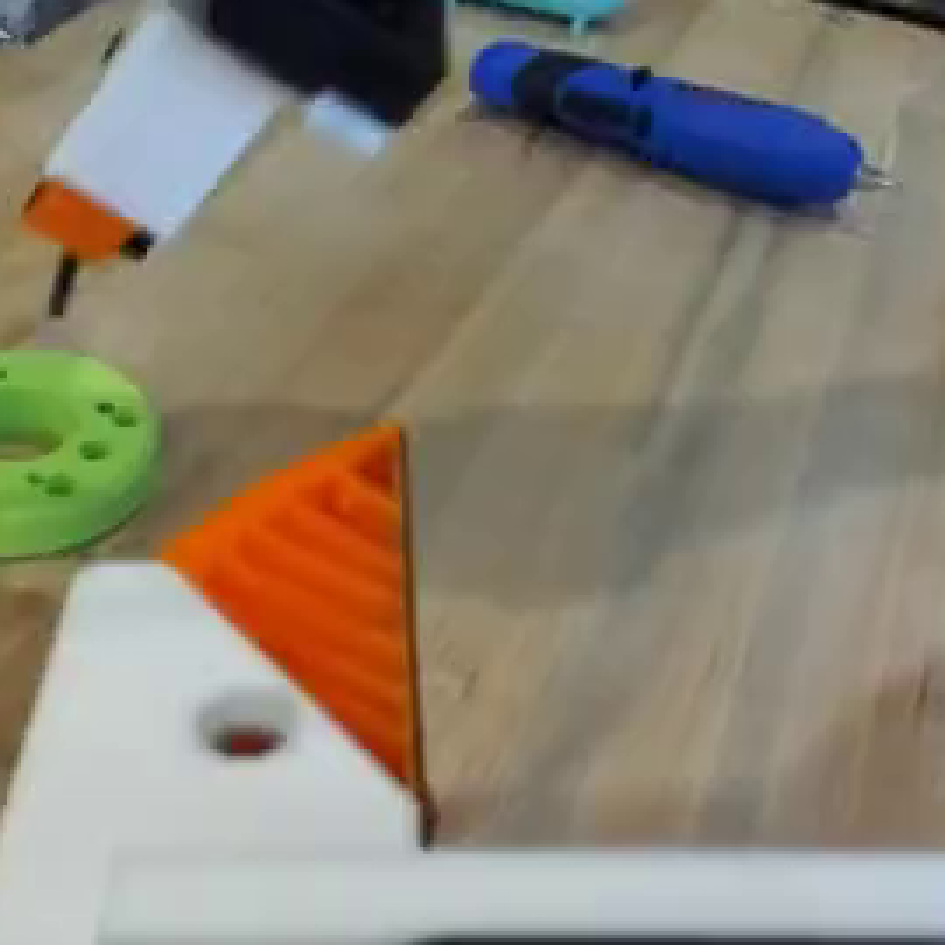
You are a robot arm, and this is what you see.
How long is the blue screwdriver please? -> 208 millimeters
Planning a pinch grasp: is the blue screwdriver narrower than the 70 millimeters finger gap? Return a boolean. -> true
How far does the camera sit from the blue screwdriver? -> 637 millimeters
